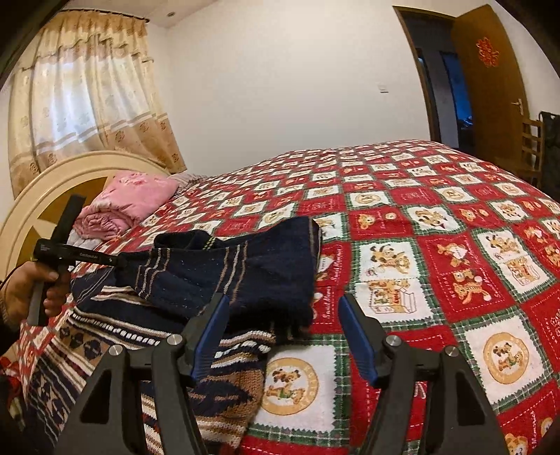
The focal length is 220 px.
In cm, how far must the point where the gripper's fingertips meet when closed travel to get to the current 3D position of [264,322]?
7.0

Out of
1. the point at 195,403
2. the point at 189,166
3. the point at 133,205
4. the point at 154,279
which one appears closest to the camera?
the point at 195,403

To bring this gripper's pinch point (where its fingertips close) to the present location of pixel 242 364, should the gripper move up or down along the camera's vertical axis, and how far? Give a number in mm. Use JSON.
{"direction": "down", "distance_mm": 60}

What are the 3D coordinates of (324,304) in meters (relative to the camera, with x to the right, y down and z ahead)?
(0.043, 0.065, 0.212)

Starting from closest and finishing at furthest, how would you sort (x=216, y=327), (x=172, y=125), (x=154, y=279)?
(x=216, y=327) → (x=154, y=279) → (x=172, y=125)

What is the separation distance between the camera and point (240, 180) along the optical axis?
971 millimetres

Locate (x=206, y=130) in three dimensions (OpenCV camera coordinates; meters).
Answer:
(-0.765, -1.113, 1.872)

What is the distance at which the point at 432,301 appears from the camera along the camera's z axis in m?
0.167

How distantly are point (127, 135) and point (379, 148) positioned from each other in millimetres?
1735

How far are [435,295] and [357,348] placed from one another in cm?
15.2

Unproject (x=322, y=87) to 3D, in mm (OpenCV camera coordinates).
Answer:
(371, -1435, 1617)

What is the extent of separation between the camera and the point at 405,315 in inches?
6.60

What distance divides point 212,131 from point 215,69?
2.283 feet

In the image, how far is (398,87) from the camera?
1476 millimetres

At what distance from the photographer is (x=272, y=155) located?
1.972 meters

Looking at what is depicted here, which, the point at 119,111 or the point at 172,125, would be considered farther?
the point at 172,125

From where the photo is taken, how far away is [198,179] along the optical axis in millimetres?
1429

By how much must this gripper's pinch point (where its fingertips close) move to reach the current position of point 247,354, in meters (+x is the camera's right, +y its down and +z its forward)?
(-0.029, 0.054, 0.023)

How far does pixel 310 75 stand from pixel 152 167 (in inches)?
64.17

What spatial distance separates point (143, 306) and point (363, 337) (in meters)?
0.328

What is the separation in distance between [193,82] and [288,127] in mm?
1159

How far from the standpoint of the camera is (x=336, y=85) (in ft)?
5.203

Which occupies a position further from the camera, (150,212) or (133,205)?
(150,212)

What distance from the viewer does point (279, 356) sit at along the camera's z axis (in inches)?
6.66

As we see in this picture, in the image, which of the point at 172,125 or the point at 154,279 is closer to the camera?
the point at 154,279

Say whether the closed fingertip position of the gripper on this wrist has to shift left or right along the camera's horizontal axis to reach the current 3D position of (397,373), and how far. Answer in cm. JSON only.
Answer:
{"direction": "right", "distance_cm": 3.8}

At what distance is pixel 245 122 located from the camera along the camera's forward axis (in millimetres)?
1834
